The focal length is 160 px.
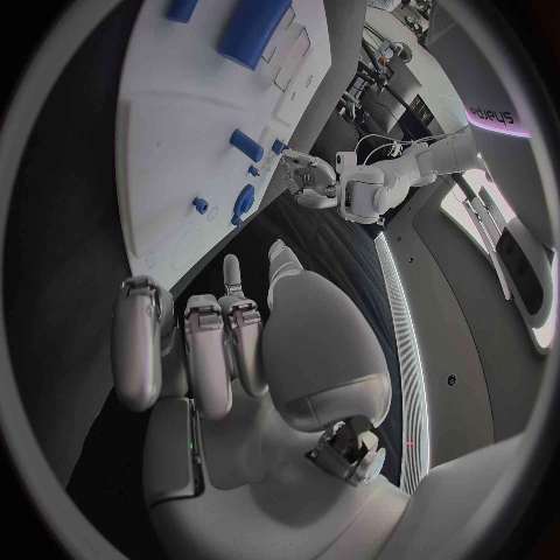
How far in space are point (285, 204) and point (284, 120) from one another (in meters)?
1.050

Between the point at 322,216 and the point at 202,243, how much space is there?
1.592 metres

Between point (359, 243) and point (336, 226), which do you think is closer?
point (336, 226)

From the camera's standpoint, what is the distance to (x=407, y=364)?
3.296ft

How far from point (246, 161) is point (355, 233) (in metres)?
2.284

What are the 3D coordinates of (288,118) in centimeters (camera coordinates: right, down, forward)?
(2.5, -25.1, 24.3)

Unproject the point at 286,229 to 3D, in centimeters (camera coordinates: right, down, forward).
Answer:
(7.3, -28.3, 107.0)

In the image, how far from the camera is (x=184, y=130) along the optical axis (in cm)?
8.5

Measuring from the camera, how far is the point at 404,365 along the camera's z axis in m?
1.023

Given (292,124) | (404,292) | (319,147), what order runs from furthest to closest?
(404,292) → (319,147) → (292,124)

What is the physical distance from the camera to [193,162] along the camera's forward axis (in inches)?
4.50

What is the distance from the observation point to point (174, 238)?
16.9 cm

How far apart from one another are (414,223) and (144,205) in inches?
115.18

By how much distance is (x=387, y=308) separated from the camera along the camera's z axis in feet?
5.037

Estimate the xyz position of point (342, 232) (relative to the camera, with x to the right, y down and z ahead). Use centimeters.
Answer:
(79.7, -45.4, 175.4)

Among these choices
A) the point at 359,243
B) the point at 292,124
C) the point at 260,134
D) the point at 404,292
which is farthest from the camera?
the point at 359,243

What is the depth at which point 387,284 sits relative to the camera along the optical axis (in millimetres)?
1838

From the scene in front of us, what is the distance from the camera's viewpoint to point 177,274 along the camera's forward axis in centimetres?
22.2

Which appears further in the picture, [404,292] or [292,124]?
[404,292]

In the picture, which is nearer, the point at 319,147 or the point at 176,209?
the point at 176,209

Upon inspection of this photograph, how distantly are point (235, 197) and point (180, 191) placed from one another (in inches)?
6.38

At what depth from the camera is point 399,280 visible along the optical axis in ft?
5.470

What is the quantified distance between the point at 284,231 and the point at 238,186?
0.798m
